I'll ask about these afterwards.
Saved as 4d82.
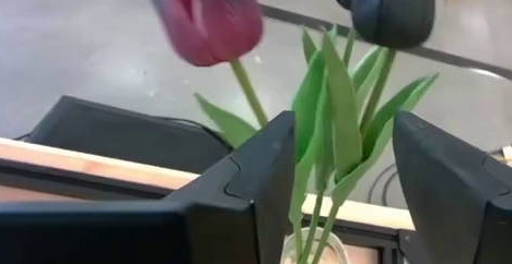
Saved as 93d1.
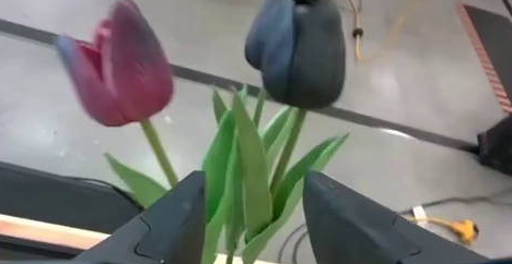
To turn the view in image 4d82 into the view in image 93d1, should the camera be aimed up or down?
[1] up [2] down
1
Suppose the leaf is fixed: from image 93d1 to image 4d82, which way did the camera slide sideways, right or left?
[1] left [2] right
1
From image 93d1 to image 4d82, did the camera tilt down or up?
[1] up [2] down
2
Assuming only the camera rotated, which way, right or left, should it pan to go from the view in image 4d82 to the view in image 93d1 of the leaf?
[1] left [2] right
2
